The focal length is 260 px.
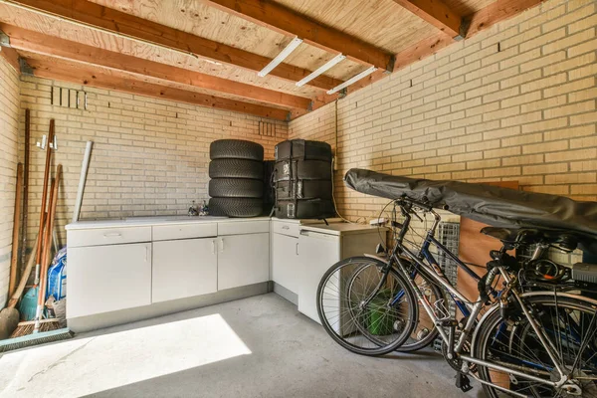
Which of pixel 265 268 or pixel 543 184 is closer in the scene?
pixel 543 184

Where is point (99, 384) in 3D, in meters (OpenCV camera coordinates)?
(-1.40, 1.30, 1.82)

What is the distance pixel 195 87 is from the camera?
11.1 feet

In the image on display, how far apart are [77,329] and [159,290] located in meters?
0.76

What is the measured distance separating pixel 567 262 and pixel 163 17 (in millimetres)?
3705

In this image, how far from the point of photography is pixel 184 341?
7.82 ft

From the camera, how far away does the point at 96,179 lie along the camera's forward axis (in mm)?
3375

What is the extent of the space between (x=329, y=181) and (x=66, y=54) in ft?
10.2

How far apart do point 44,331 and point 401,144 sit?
4042mm

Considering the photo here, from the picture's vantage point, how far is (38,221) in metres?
3.09

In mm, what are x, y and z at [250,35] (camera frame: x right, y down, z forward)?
(-476, -1616, 2561)

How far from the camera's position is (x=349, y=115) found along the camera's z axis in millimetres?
3494

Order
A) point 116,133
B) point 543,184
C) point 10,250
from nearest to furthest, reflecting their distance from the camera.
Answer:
1. point 543,184
2. point 10,250
3. point 116,133

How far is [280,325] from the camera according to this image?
2.68 m

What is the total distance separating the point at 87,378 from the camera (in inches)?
74.3

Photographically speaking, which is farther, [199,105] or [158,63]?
[199,105]

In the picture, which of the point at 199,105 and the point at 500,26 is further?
the point at 199,105

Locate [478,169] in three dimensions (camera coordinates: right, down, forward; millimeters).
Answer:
(1532, -250, 2213)

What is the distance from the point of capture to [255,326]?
8.73ft

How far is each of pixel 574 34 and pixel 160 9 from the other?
3.08 m

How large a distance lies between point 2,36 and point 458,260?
4286 millimetres

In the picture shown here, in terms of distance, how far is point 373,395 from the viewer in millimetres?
1717

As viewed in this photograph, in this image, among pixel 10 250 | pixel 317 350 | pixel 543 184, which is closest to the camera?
pixel 543 184
